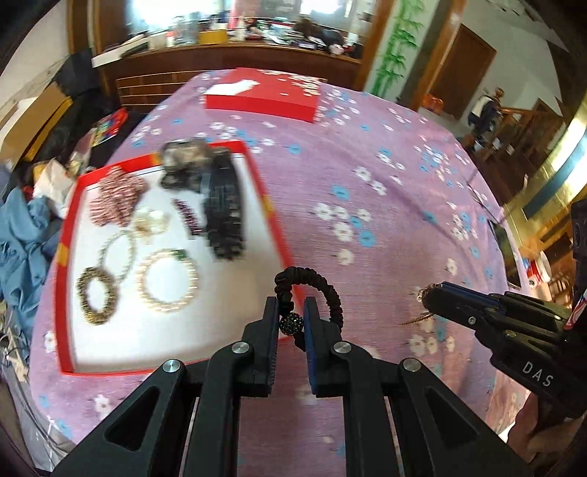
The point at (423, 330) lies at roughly 22.1 centimetres from the camera.
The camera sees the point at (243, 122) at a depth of 36.7 centimetres.
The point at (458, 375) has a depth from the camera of 19.3 centimetres.
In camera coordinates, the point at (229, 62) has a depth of 58.9 centimetres.
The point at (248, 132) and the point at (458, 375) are 48.7 centimetres apart.
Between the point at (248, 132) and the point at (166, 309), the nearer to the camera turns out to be the point at (166, 309).
